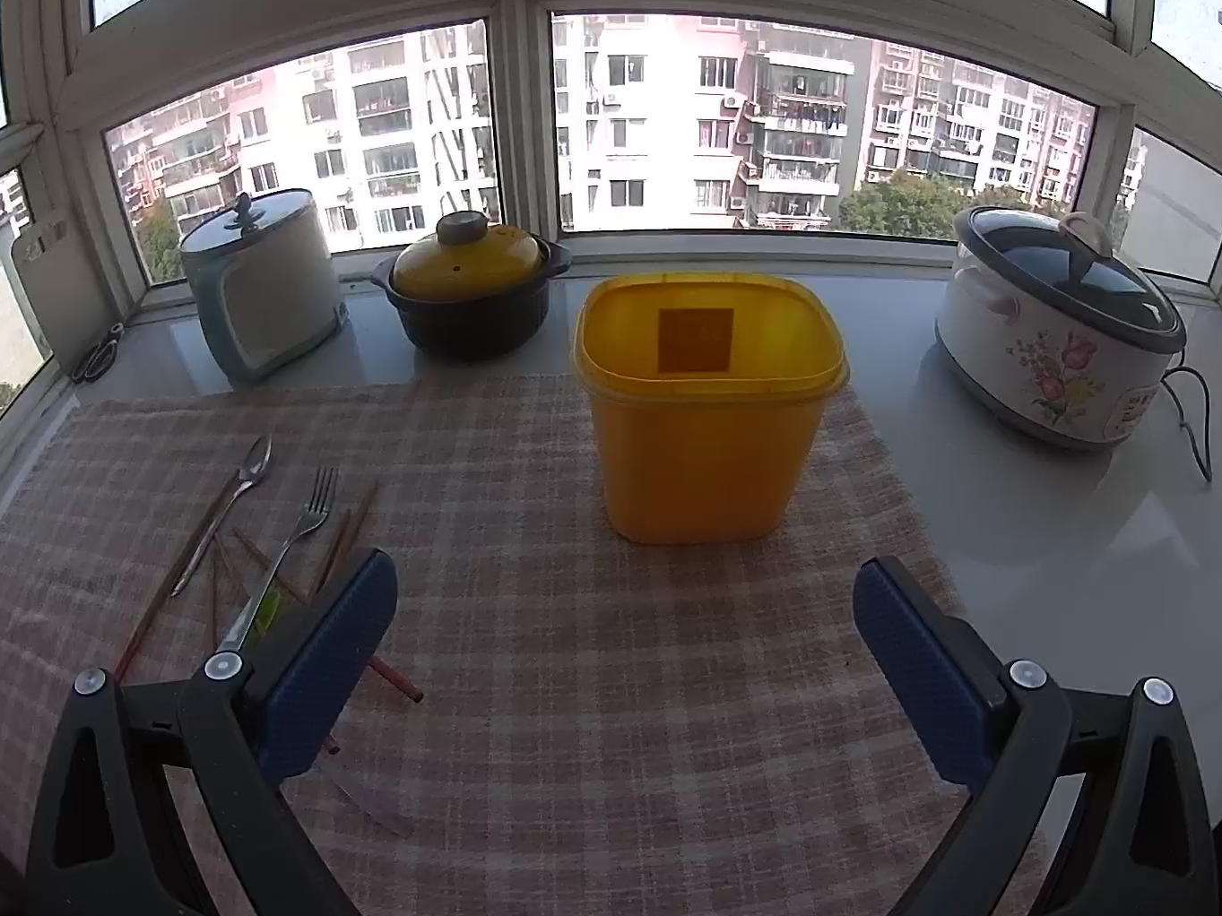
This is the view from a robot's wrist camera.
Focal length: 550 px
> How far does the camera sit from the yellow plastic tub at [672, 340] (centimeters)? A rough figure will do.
Estimated at 36cm.
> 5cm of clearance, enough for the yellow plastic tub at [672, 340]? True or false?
false
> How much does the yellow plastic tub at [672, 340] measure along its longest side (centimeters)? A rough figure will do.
I'd put the yellow plastic tub at [672, 340] at 17cm.
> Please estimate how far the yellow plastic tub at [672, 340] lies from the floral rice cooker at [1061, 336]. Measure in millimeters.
Around 318mm.
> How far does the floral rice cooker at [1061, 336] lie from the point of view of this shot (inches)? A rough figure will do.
Somewhere near 13in.
